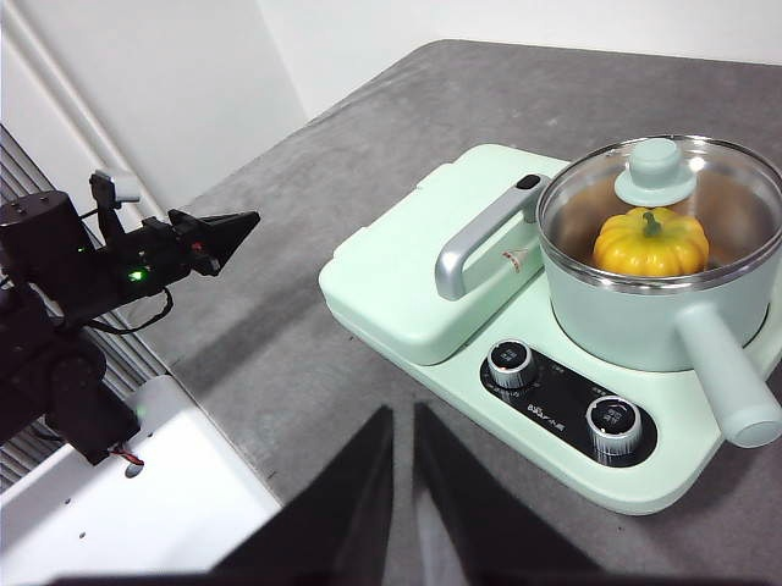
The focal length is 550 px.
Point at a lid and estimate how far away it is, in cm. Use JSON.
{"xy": [710, 186], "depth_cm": 40.2}
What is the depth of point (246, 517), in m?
0.466
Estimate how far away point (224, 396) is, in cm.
57.4
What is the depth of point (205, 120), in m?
1.517
